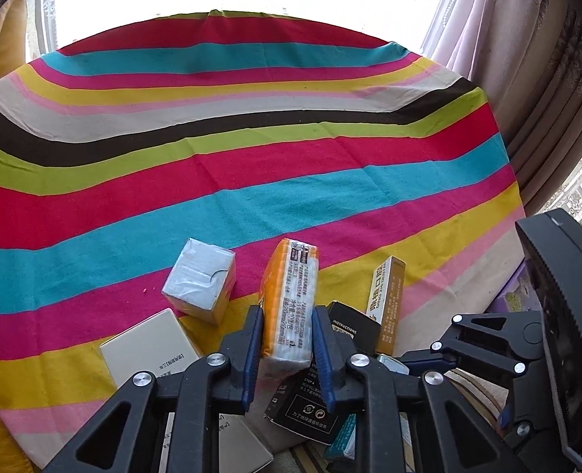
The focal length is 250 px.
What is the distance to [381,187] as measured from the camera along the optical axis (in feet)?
0.91

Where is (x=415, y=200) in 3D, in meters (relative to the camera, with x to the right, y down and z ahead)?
(0.154, -0.046, 0.280)

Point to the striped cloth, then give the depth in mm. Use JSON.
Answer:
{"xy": [249, 149], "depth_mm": 271}

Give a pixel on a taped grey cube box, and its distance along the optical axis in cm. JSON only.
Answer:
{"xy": [200, 286], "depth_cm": 12.9}

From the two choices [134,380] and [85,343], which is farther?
[85,343]

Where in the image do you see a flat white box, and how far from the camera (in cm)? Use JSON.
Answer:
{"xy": [148, 351], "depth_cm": 9.7}

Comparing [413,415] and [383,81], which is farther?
[383,81]

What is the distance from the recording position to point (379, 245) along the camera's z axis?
0.23 meters

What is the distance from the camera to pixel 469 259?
245mm

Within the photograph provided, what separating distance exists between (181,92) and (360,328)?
1.367 feet

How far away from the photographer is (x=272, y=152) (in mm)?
275

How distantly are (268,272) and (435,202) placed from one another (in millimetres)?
261

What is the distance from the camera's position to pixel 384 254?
0.22 m

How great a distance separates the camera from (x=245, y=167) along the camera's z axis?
0.25 metres

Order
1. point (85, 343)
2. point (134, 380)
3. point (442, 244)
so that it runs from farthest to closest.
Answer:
point (442, 244)
point (85, 343)
point (134, 380)

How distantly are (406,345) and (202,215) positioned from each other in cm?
20.5

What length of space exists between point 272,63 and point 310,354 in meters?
0.51

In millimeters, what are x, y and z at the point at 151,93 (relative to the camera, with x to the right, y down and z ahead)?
(-222, -233, 306)

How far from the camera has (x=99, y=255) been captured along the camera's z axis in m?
0.17

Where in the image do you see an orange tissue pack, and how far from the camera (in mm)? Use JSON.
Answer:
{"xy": [290, 291], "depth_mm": 123}

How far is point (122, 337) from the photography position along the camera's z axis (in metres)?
0.10
